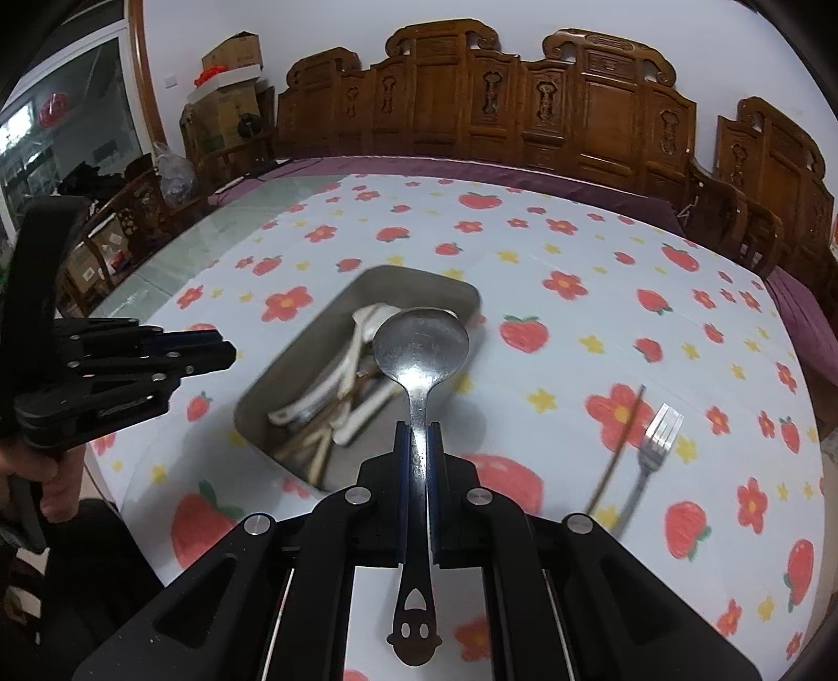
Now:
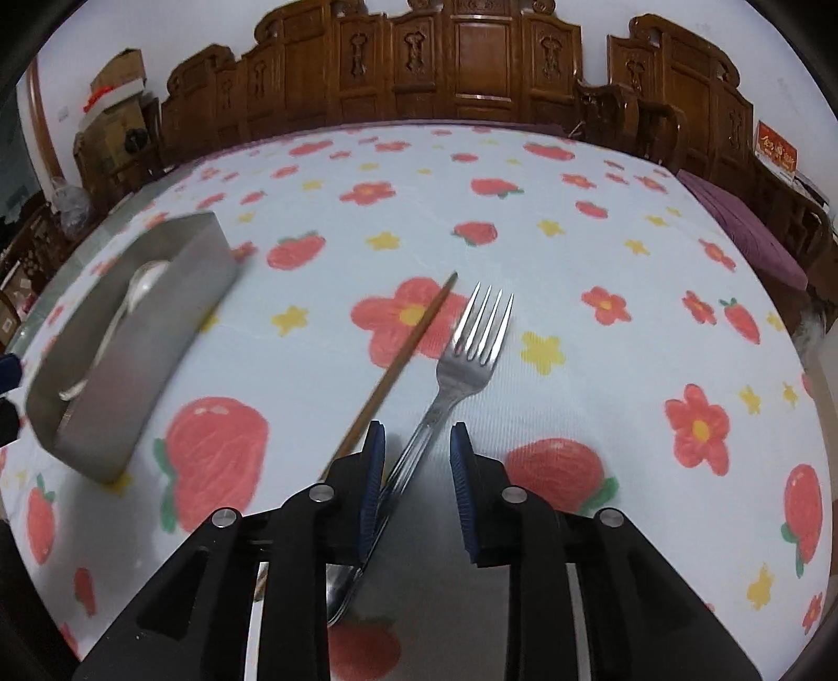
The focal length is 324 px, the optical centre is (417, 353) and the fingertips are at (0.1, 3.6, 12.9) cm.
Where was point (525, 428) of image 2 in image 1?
[675, 494]
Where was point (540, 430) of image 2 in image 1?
[682, 496]
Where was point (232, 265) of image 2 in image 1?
[478, 335]
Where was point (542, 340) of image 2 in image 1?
[686, 442]
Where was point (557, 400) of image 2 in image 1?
[690, 480]
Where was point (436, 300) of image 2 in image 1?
[634, 406]
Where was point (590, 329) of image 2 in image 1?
[708, 437]
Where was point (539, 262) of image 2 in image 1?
[685, 382]
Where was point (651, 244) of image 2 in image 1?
[747, 370]
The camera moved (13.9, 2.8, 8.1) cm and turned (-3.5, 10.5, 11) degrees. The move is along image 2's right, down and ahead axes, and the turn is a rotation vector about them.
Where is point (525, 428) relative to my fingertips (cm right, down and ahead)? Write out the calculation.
In image 1: (675, 494)
Lens distortion: too large to triangulate
Depth by eye: about 13.7 cm
Right of the camera: about 4.9 cm
Down from the camera: about 3.4 cm
Offset = (right, down, depth) - fingertips = (4.9, 3.4, 13.7) - (0.1, 3.6, 12.9) = (4.8, -0.2, 0.8) cm
If I closed now, would that point be between the fingertips? maybe
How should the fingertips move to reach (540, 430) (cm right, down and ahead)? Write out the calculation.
In image 1: (682, 496)
Lens distortion: too large to triangulate
Depth by eye: about 13.6 cm
Right of the camera: about 5.6 cm
Down from the camera: about 3.5 cm
Offset = (right, down, depth) - fingertips = (5.6, 3.5, 13.6) - (0.1, 3.6, 12.9) = (5.5, -0.1, 0.7) cm
If I closed now, would that point be between the fingertips? no
